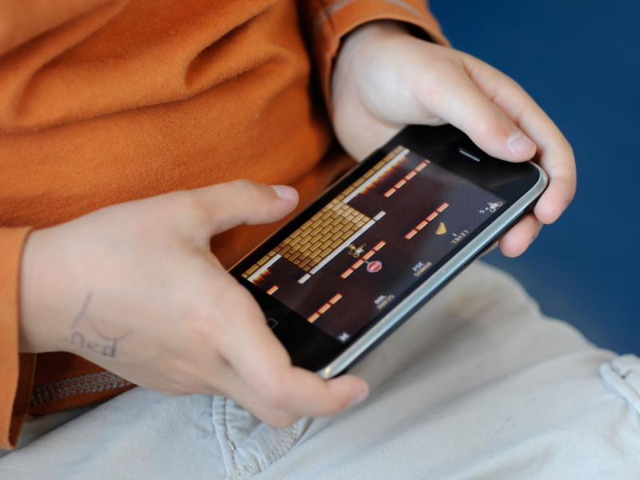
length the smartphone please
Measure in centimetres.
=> Roughly 11.0 centimeters.
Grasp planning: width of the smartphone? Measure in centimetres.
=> Roughly 5.2 centimeters.
